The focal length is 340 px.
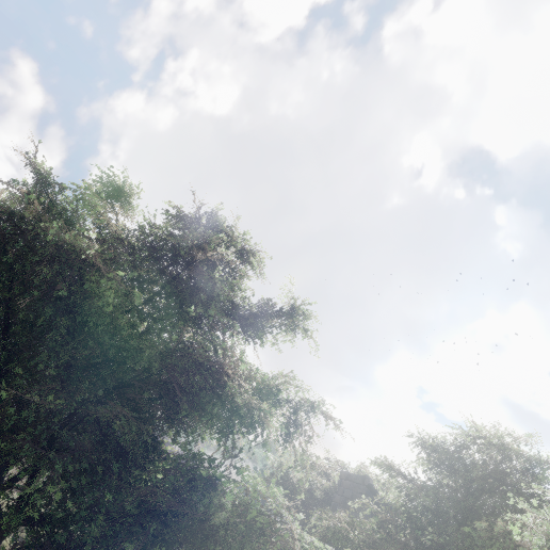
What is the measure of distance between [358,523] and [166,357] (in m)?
7.23

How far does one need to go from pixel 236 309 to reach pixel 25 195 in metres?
4.42

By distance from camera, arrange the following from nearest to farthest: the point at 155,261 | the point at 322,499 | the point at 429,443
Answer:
the point at 155,261 → the point at 429,443 → the point at 322,499

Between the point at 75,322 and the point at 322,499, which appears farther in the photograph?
the point at 322,499

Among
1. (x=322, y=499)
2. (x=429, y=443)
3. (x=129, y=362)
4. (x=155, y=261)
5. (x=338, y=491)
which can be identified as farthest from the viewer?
(x=322, y=499)

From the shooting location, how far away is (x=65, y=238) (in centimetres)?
366

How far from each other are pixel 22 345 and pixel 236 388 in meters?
3.29

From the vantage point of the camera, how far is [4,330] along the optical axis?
4.85 metres

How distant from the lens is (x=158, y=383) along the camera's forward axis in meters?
4.76

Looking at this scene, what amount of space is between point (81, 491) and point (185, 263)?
11.1 feet

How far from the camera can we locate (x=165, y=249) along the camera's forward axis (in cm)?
578

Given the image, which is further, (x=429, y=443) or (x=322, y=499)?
(x=322, y=499)

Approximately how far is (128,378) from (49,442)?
1.46 meters

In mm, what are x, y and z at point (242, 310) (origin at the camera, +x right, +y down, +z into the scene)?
(-695, 718, 7066)

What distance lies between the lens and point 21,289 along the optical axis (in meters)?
4.44

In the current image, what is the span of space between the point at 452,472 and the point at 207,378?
660 centimetres

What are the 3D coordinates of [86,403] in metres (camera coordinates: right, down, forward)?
(-2.22, 1.50, 4.02)

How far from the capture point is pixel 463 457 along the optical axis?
8.34 m

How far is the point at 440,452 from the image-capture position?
807 cm

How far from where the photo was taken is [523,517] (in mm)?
3617

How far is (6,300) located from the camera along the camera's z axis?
15.4ft

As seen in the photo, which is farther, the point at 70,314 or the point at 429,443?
the point at 429,443

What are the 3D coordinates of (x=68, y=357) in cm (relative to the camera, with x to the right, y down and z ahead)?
(-256, 101, 418)
